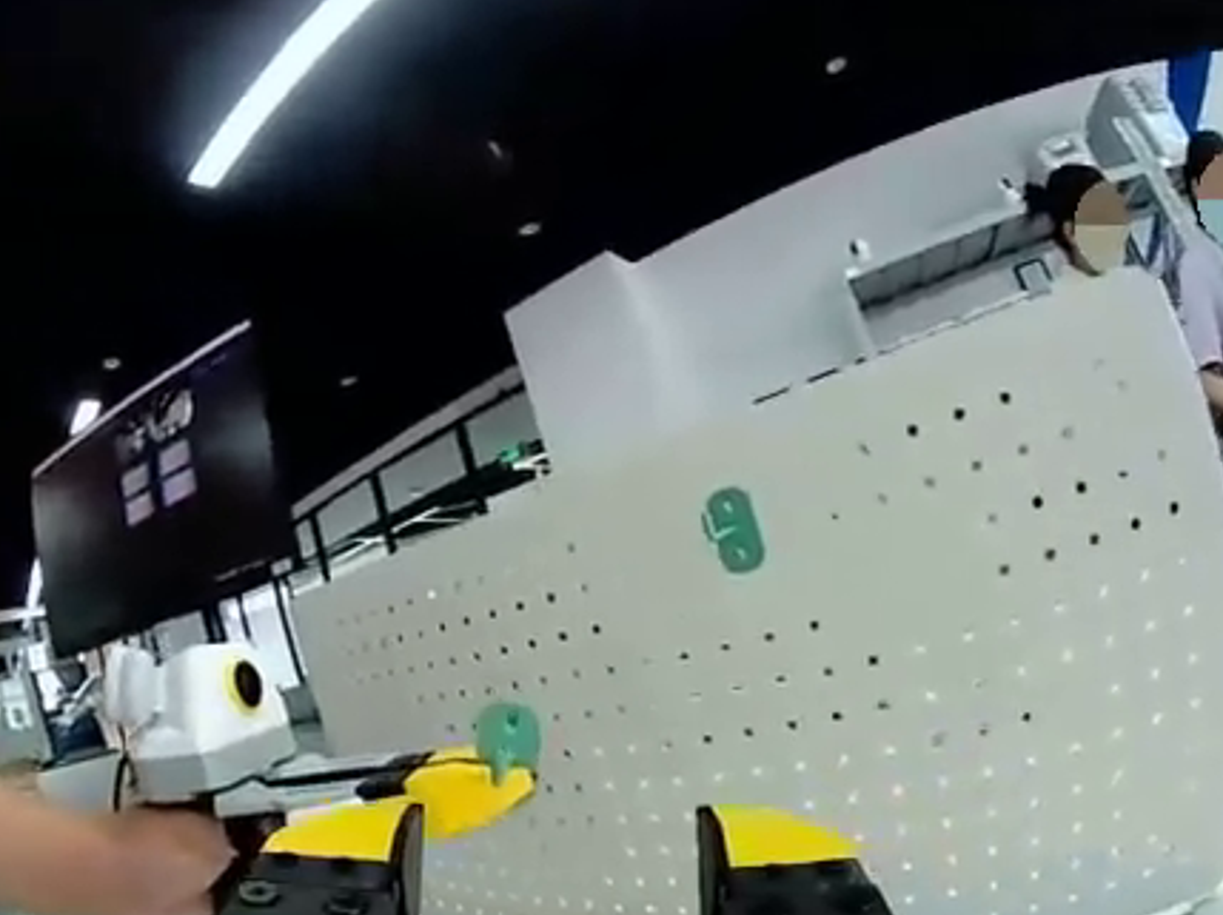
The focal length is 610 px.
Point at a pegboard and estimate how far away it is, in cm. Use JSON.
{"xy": [970, 651], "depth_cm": 23.7}
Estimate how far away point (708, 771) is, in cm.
32.3
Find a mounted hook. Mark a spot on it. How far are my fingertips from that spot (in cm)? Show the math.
Where the fingertips would meet: at (595, 768), depth ~ 12.8 cm
Mounted hook: at (734, 525), depth ~ 30.5 cm
Forward = object depth - fingertip depth = 30.5 - 12.8 = 17.7 cm
Right of the fingertips ~ 8.7 cm
Down from the fingertips ~ -5.3 cm
Total distance = sqrt(forward**2 + right**2 + down**2) = sqrt(17.7**2 + 8.7**2 + (-5.3)**2) = 20.4 cm
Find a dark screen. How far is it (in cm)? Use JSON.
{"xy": [158, 494], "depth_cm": 73.8}
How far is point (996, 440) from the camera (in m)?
0.22
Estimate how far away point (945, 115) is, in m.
1.90
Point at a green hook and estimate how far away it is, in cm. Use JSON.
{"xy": [508, 736], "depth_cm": 22.6}
